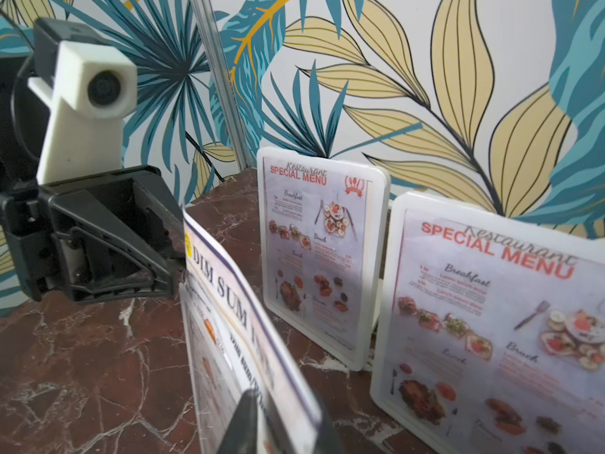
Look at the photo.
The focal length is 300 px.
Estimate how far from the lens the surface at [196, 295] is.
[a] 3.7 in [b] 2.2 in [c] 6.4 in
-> c
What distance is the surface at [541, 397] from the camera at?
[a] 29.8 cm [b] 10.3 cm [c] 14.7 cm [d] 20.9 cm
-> d
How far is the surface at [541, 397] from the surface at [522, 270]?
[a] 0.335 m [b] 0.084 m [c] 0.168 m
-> b
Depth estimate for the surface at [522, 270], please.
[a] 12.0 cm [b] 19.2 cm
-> b
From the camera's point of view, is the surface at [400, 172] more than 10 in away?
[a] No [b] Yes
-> b
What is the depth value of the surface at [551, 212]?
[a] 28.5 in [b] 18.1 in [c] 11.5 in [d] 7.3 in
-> b
